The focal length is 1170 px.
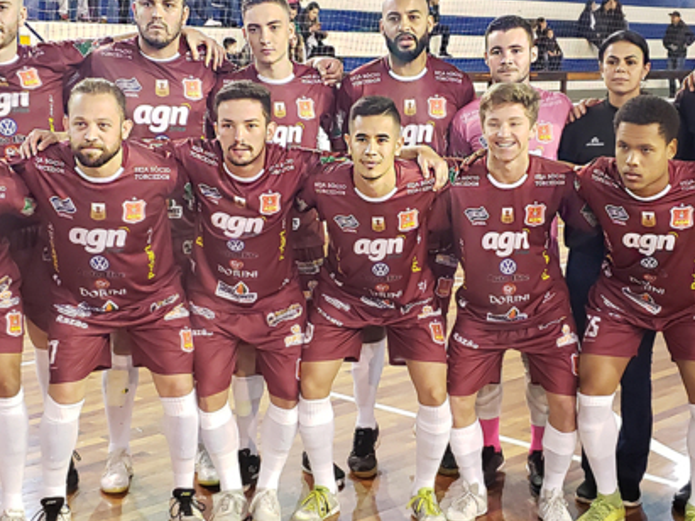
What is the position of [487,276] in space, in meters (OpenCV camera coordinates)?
(0.56, 0.06, 4.61)

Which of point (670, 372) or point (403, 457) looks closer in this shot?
point (403, 457)

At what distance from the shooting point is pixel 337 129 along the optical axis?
223 inches

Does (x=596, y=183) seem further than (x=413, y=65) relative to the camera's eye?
No

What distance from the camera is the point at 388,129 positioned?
446cm

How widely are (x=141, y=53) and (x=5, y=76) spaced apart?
616 mm

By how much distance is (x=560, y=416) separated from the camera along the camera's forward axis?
4631 mm

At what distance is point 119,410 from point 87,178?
1150mm

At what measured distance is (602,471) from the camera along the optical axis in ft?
15.3

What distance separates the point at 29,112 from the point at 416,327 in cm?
199

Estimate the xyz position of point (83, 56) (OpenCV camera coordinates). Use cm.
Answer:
(-123, -95, 556)

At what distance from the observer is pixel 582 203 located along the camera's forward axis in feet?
15.1

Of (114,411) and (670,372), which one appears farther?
(670,372)

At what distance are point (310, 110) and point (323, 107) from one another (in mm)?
94

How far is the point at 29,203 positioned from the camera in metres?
4.55

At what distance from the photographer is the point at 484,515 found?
4847 mm

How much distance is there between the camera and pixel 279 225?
4.67 metres

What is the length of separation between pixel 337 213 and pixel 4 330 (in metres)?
1.35

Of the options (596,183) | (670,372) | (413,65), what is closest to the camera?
(596,183)

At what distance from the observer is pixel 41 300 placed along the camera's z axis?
16.5 feet

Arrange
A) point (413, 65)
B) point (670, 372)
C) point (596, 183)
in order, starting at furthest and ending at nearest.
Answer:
point (670, 372), point (413, 65), point (596, 183)

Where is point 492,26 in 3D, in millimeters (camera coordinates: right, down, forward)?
(655, -1052, 5237)

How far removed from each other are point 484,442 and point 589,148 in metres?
1.46
